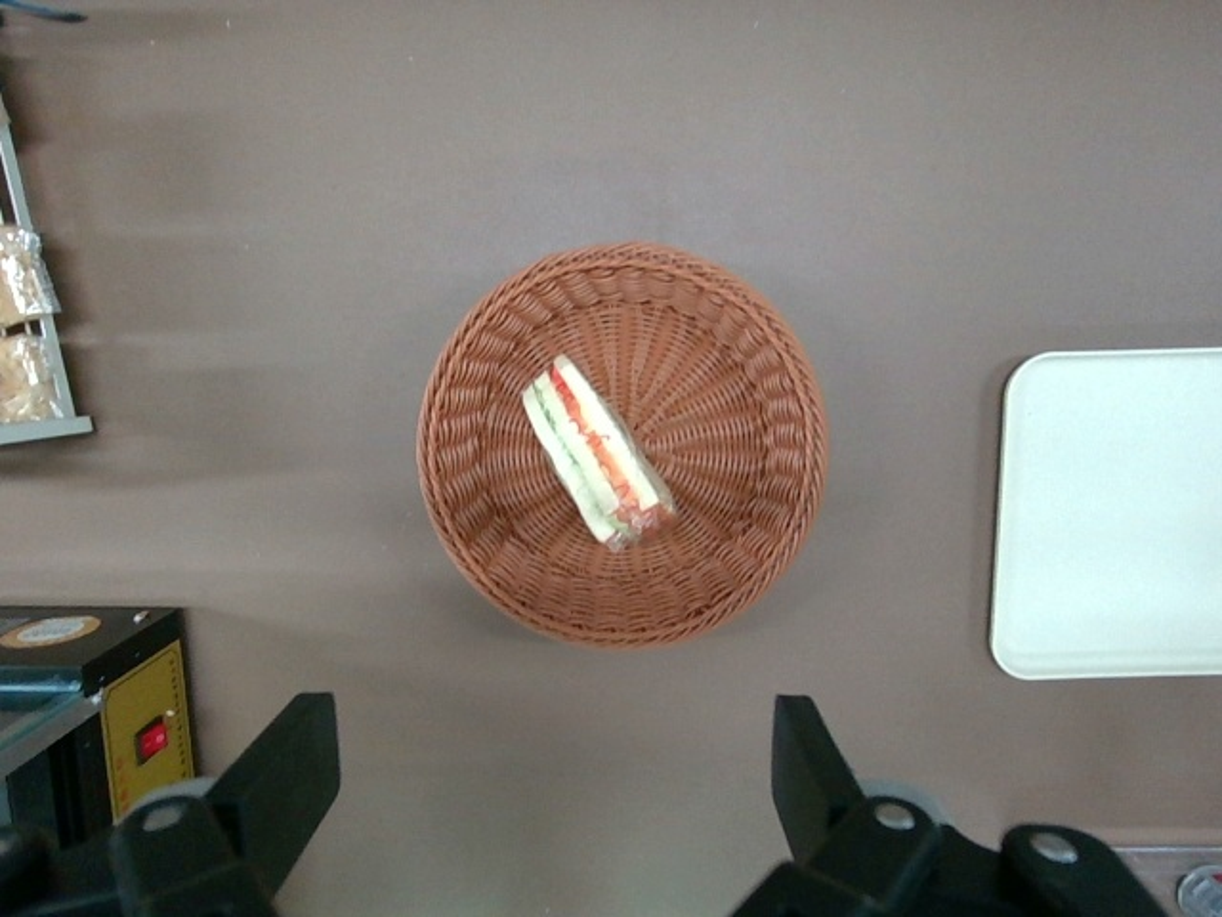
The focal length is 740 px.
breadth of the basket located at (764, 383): 29 centimetres
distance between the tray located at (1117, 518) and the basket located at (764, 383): 31 centimetres
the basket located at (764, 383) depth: 55 centimetres
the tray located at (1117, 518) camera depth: 59 centimetres
